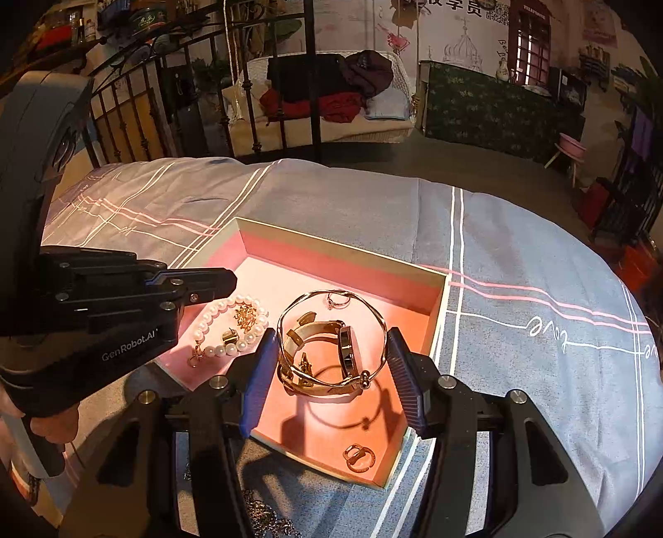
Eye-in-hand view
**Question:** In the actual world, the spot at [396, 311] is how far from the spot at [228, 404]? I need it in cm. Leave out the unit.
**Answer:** 17.0

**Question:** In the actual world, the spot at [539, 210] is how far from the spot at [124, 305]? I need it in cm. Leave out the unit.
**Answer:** 188.5

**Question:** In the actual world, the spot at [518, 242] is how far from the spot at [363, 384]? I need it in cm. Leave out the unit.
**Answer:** 26.0

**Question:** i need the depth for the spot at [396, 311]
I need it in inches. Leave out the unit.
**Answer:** 8.3

